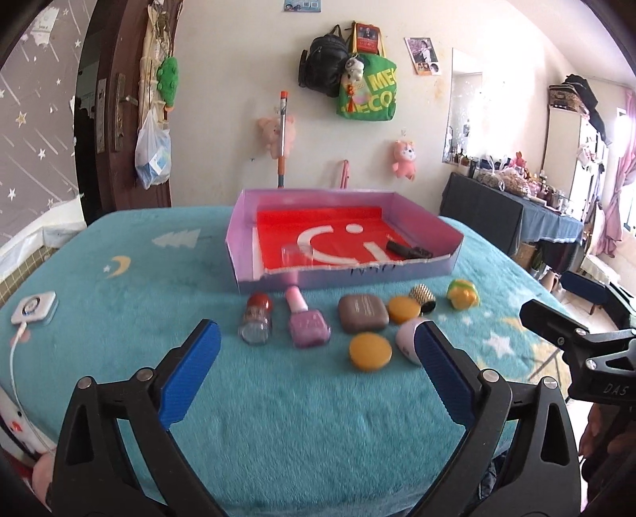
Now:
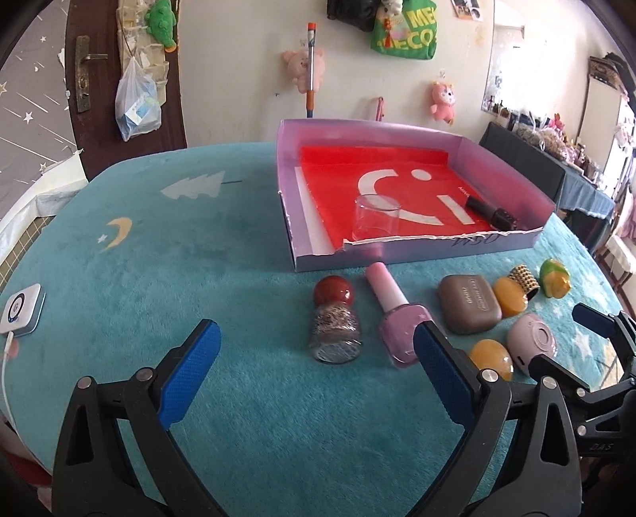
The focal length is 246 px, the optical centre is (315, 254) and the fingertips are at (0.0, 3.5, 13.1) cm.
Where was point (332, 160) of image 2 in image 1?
[281, 221]
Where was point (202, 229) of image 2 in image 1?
[183, 269]
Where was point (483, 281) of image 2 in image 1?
[375, 297]
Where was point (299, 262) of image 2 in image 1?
[240, 286]
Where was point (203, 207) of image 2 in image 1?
[184, 254]
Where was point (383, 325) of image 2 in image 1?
[290, 323]
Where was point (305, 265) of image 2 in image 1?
[245, 289]
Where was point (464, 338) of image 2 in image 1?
[355, 336]
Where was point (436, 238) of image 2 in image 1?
[332, 268]
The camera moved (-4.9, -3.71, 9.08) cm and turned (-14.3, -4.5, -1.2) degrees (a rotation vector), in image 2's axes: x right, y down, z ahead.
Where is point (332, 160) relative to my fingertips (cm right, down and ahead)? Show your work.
Match in image 1: (281, 221)
Lens distortion: small
Corrected for the turn = (281, 221) rotated by (14.3, 4.5, 1.2) degrees = (300, 155)
Disparity in x = 300 − 332 = -32 px
Pixels from centre = 300 − 315 = -15 px
Depth = (focal length × move right − pixels from centre × move ahead) / disparity = (246 × (-4.9) − (-15) × 9.08) / (-32) = (-1205.4 − (-136.2)) / (-32) = -1069.2 / (-32) = 33.4 cm
Right of the camera ≈ 2.4 cm
Down from the camera ≈ -13.3 cm
Offset = (right, down, depth) − fingertips = (2.4, -13.3, 33.4) − (0.0, 3.5, 13.1) = (2.4, -16.8, 20.3) cm
Would the fingertips close on that exact spot? no
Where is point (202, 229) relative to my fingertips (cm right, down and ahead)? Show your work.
Match in image 1: (183, 269)
Lens distortion: too large to triangulate
Estimated depth ≈ 22.0 cm
Right of the camera ≈ -11.0 cm
Down from the camera ≈ -2.4 cm
Offset = (right, down, depth) − fingertips = (-11.0, -2.4, 22.0) − (0.0, 3.5, 13.1) = (-11.0, -5.9, 8.9) cm
Would the fingertips close on that exact spot? no
